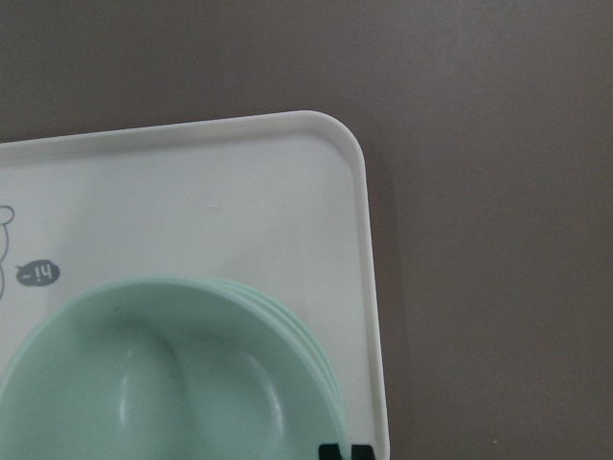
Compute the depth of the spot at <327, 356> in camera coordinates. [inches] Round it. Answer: 10
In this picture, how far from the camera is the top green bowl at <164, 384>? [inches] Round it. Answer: 9
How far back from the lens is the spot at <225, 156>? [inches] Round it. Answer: 10
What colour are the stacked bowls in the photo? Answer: Pale mint green
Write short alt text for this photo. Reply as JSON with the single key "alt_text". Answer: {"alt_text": "Stacked pale green bowls on a white tray with a small cartoon drawing, on a grey-brown surface"}
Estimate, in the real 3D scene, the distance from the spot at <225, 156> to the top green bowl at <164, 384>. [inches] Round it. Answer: 5
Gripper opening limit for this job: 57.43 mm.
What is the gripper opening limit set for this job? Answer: 57.43 mm
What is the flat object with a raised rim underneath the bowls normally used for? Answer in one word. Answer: Serving
